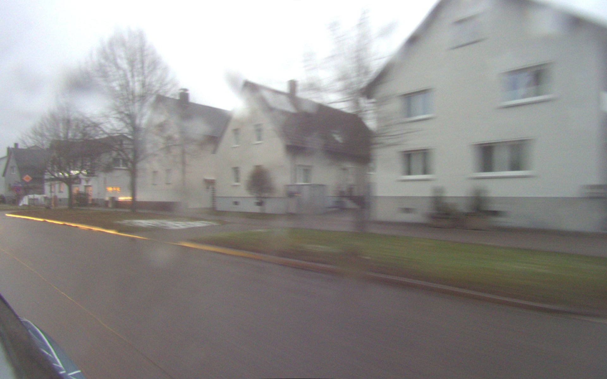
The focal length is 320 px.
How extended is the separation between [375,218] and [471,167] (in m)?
4.97

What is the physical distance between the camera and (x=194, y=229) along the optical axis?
1321cm

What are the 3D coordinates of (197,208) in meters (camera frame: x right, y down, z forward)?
(-8.32, 1.63, 25.99)

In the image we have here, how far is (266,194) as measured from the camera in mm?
21432

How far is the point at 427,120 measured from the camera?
14.1 meters

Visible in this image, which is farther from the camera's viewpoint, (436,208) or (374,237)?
(436,208)

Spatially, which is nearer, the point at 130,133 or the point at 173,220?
the point at 173,220

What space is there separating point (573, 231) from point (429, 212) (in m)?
4.85

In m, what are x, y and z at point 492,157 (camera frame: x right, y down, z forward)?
(7.72, -1.20, 12.58)

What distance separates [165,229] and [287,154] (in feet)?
31.3

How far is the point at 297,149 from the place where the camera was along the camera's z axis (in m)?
21.3

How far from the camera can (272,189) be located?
62.4ft

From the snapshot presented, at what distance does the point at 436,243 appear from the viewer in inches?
317

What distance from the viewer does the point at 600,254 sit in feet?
21.7

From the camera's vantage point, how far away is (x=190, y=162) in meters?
28.6

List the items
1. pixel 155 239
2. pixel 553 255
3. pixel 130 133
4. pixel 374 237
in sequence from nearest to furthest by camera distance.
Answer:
pixel 553 255 → pixel 374 237 → pixel 155 239 → pixel 130 133

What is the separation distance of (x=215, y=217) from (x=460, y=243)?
44.9 feet

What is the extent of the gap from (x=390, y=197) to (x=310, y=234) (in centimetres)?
731

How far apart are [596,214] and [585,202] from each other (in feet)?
1.63

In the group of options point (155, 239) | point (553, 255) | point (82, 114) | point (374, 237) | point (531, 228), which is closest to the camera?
point (553, 255)

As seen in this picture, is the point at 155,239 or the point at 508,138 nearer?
the point at 155,239

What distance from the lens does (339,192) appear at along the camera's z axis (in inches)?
959

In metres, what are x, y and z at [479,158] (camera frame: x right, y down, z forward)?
(7.42, -1.21, 12.95)
